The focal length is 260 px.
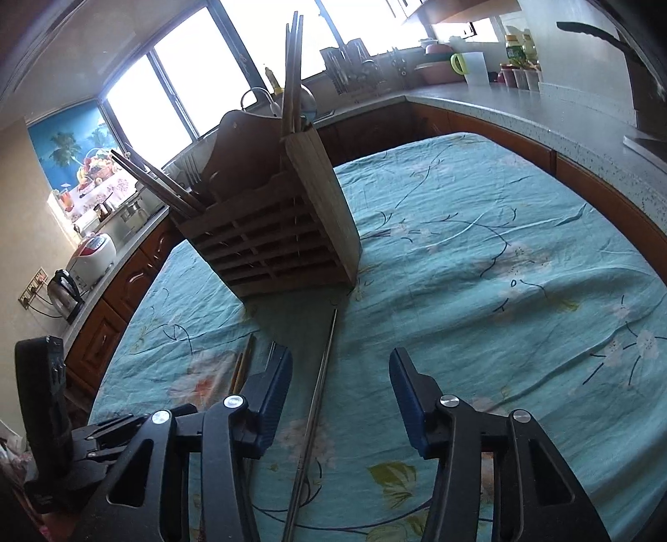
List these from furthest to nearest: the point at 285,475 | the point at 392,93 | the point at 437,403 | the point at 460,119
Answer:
1. the point at 392,93
2. the point at 460,119
3. the point at 285,475
4. the point at 437,403

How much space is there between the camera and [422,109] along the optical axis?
0.760m

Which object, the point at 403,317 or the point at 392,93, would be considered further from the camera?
the point at 392,93

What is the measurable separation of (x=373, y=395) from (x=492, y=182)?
0.921ft

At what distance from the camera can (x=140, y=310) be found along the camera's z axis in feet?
1.372

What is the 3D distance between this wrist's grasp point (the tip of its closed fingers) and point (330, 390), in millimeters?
49

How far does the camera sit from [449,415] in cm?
6.6

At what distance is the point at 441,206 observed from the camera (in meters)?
0.262

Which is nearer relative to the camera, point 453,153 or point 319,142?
point 319,142

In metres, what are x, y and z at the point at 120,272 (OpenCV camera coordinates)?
(-1.014, -0.064, 0.873)

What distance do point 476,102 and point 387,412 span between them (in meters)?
0.643

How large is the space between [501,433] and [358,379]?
11.2 centimetres

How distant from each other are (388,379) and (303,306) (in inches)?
4.33

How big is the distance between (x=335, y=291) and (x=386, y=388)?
106mm

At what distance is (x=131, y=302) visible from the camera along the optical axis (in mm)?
902

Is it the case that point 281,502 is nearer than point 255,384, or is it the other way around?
point 255,384

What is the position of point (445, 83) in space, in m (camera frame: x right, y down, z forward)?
(0.567, -1.073, 0.954)

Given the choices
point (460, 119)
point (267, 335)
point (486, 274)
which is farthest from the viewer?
point (460, 119)

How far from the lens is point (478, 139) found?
1.199 ft

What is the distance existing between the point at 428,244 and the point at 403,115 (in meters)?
1.032

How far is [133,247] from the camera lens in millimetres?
969

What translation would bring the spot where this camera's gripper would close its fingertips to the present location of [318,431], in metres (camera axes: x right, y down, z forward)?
(-0.014, 0.056, 0.015)

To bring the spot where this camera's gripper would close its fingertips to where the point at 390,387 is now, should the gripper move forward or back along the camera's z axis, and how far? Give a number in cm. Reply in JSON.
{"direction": "forward", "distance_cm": 2.1}

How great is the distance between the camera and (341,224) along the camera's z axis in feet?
0.701

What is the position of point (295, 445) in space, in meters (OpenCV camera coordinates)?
(-0.028, 0.103, 0.142)

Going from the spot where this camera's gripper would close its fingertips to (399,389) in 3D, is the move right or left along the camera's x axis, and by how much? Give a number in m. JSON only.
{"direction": "right", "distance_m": 0.022}

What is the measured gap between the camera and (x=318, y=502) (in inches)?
4.32
